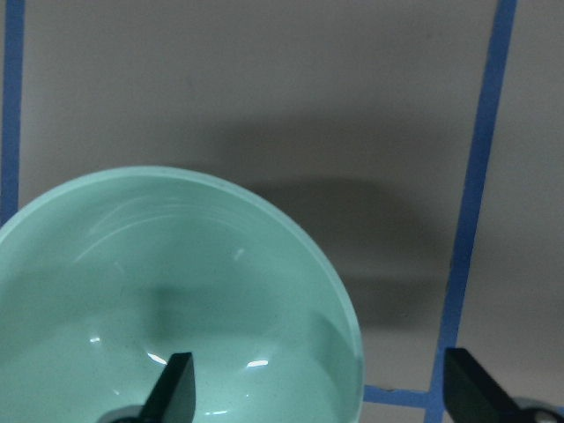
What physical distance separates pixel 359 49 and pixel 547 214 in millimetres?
122

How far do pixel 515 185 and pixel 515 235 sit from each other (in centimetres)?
2.5

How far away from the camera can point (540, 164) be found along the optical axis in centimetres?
19.7

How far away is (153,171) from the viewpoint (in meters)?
0.147

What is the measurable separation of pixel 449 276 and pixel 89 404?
18.3 centimetres

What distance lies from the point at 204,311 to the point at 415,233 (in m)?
0.112

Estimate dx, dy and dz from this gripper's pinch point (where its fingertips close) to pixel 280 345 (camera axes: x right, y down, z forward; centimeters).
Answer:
(-1.4, 0.8, 4.1)

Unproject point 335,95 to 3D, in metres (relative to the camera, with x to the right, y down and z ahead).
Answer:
(0.024, -0.056, 0.196)

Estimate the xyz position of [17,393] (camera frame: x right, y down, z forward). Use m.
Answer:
(-0.111, 0.075, 0.168)

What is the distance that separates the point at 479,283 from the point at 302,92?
5.13 inches

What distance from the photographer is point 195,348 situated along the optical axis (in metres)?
0.206

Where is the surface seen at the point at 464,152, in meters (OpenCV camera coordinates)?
(0.087, -0.029, 0.197)

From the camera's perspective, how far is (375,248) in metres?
0.206

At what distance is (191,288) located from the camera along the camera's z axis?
0.204 m

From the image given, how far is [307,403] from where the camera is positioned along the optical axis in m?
0.185

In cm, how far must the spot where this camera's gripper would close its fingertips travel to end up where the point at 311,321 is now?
3.2

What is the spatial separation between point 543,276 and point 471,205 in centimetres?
5.3

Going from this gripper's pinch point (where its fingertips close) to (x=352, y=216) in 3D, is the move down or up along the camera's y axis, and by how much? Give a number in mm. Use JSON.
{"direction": "up", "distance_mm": 56}

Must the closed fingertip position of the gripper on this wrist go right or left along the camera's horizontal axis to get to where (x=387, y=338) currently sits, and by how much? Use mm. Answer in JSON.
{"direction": "right", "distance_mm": 41}

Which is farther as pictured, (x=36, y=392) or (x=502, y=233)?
(x=502, y=233)

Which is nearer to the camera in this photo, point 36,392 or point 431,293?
point 36,392

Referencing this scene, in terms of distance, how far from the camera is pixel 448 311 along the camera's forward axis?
8.24 inches

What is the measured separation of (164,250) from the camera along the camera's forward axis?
199mm

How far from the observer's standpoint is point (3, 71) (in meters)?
0.200
